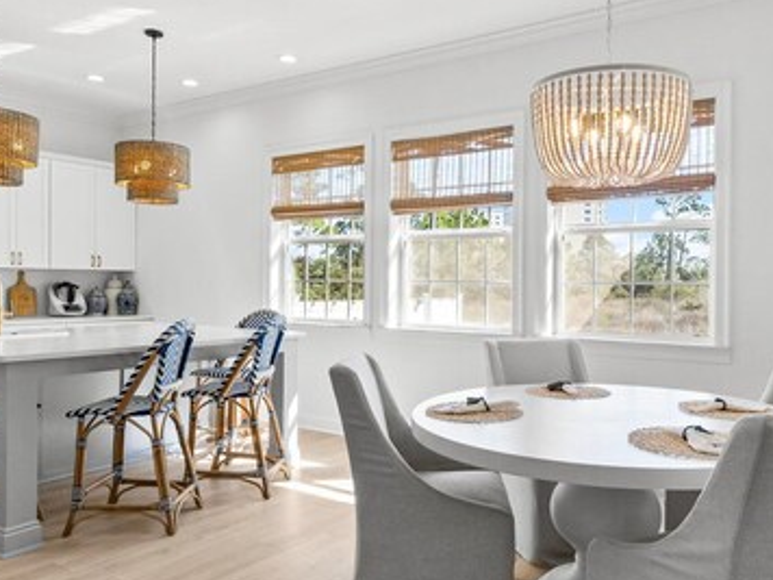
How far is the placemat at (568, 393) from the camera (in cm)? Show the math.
Endpoints: (525, 392), (611, 392)
Real span ≈ 34.4 cm
Span in pixels = 611 − 525 = 86 px
Focal length ≈ 690 px
Distance from the camera = focal length × real span / span in pixels = 690 × 34.4 / 86 = 276.0 cm
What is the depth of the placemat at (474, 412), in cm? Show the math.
Endpoints: (424, 413), (522, 412)
Real span ≈ 32.7 cm
Span in pixels = √((522 − 424)² + (413 − 412)²) = 98 px
Distance from the camera = focal length × real span / span in pixels = 690 × 32.7 / 98 = 230.2 cm
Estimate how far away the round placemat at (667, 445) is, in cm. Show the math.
Endpoints: (627, 443), (720, 453)
Real span ≈ 26.0 cm
Span in pixels = √((720 − 627)² + (453 − 443)²) = 94 px
Distance from the camera = focal length × real span / span in pixels = 690 × 26.0 / 94 = 190.9 cm
